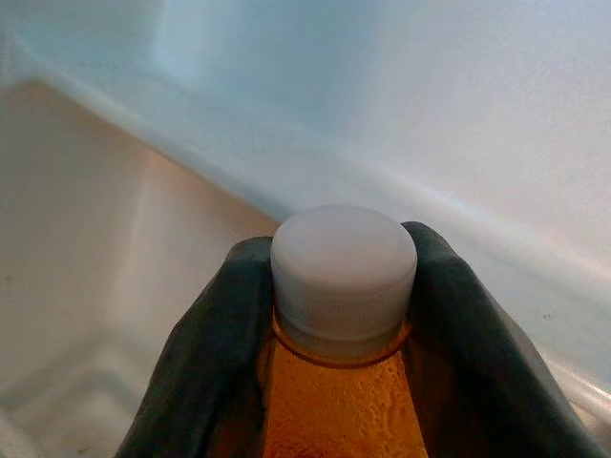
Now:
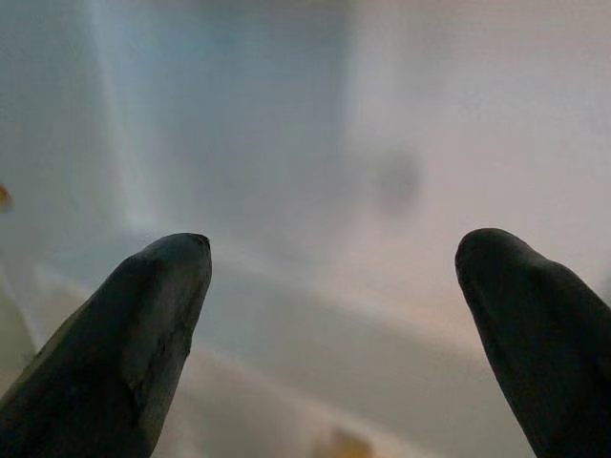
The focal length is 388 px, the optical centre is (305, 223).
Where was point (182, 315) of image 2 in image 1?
on the gripper
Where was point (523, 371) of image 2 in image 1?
on the gripper
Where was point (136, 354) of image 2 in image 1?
on the gripper
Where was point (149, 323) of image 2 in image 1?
on the gripper
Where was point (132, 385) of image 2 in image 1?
on the gripper
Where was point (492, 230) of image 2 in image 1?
on the gripper
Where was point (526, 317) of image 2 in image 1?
on the gripper
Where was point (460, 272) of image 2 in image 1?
on the gripper
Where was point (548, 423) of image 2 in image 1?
on the gripper
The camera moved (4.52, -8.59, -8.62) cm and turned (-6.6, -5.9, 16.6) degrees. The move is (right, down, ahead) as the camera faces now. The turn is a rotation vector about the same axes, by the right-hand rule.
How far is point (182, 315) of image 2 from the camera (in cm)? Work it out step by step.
In image 1: it moves with the camera, so can't triangulate
Estimated depth ≈ 8.0 cm
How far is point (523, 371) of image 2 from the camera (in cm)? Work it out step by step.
In image 1: it moves with the camera, so can't triangulate
Estimated depth ≈ 7.2 cm
